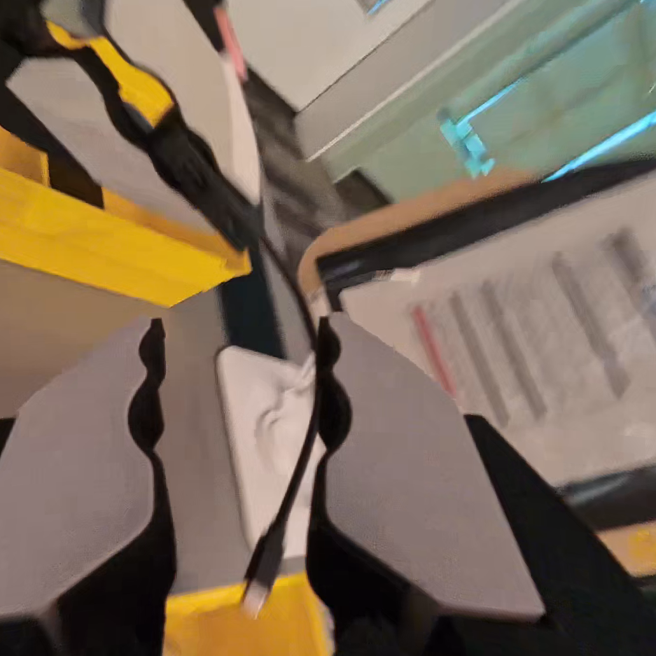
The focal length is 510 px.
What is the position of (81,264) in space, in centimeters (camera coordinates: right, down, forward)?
(-20.8, -5.2, 40.0)

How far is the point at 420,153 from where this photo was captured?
14.866ft

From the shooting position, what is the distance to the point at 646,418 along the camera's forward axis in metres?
0.404

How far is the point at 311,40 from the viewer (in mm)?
3288

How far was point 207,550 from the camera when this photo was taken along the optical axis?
16.57 inches

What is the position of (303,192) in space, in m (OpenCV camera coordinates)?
(-0.191, -0.829, 3.236)

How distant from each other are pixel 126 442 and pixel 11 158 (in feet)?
1.498

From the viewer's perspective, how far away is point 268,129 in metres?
3.221

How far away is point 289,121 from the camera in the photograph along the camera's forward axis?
363.3 cm

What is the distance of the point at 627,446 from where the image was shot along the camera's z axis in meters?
0.401

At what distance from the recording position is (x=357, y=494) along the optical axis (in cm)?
7.8

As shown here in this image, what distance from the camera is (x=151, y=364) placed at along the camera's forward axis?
113 mm

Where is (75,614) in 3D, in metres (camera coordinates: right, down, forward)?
(-0.032, 0.036, 0.058)

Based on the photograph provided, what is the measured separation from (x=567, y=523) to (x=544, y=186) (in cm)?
45.9
